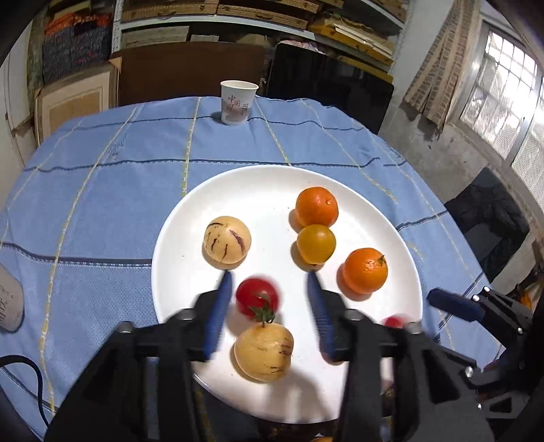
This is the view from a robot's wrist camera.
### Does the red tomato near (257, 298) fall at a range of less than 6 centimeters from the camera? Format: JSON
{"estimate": false}

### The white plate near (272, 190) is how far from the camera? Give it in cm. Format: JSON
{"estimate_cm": 24.0}

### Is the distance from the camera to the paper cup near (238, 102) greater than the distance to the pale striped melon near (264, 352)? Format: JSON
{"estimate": true}

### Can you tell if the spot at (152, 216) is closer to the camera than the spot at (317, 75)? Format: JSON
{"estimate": true}

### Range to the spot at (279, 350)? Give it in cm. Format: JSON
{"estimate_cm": 10.8}

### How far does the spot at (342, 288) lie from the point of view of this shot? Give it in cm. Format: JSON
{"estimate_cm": 19.1}

